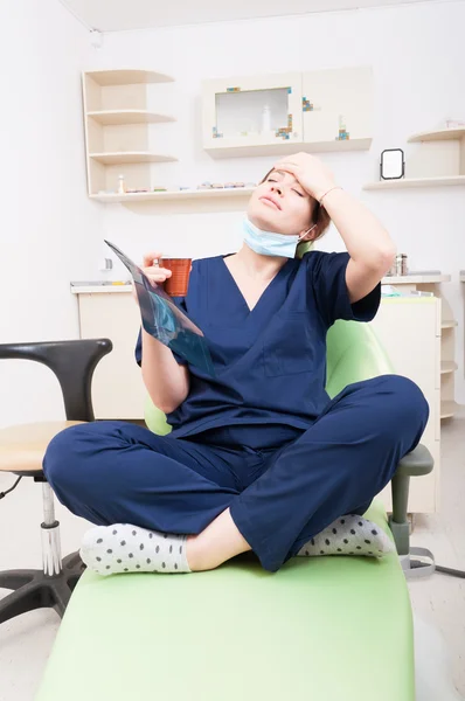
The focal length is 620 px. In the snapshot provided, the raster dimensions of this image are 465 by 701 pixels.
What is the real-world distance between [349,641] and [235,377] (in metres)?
0.54

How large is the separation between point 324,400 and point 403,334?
31.0 inches

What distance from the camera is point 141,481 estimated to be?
98 cm

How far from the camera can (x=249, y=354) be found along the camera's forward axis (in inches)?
48.4

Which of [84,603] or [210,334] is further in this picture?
[210,334]

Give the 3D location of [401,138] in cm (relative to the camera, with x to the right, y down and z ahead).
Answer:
(99, -125, 365)

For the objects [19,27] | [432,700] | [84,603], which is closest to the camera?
[84,603]

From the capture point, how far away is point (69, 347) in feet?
5.44

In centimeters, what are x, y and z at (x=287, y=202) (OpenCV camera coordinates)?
(12, -31, 129)

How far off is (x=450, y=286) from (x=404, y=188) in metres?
0.64

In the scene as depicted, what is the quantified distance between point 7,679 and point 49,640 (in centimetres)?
15

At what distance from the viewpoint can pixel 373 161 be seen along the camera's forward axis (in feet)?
12.0

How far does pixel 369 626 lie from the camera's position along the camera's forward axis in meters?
0.85

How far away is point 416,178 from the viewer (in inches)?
140

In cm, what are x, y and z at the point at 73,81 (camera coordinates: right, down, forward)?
(-89, -151, 347)

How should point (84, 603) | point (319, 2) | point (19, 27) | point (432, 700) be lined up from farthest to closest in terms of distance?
point (319, 2) > point (19, 27) > point (432, 700) > point (84, 603)

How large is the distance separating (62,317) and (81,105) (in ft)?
4.23

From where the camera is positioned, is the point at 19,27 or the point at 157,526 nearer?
the point at 157,526

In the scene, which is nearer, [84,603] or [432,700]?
[84,603]

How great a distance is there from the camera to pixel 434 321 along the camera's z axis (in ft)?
6.30

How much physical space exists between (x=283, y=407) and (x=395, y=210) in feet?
9.19

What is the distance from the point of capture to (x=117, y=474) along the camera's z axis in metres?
0.98

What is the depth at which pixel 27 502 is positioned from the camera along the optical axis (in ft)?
8.04
